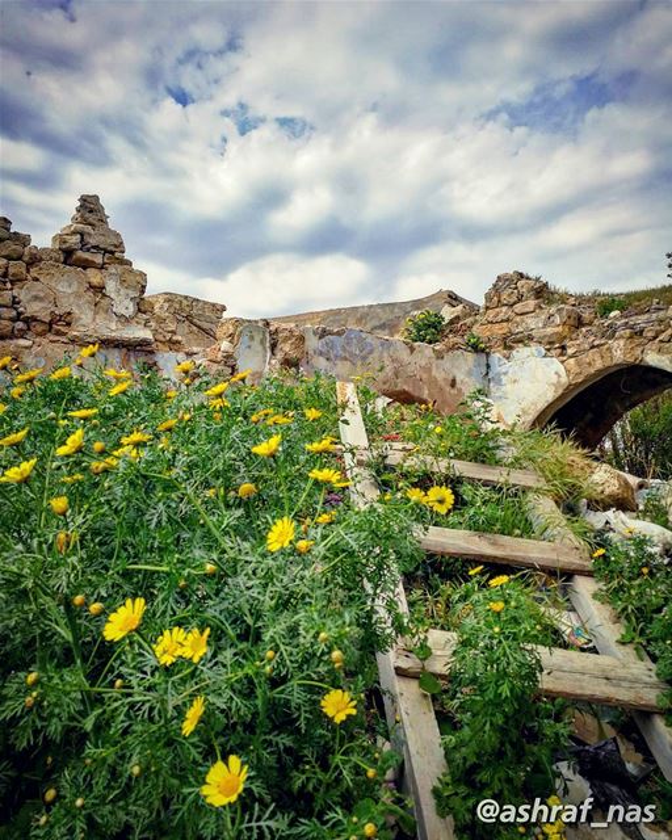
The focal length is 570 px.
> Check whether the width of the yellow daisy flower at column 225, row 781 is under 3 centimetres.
no
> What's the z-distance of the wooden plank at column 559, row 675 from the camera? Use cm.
98.4
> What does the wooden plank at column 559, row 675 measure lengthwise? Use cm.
47.0
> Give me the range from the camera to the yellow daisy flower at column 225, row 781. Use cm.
53.7
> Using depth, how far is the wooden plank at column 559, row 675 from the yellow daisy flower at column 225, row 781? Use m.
0.670
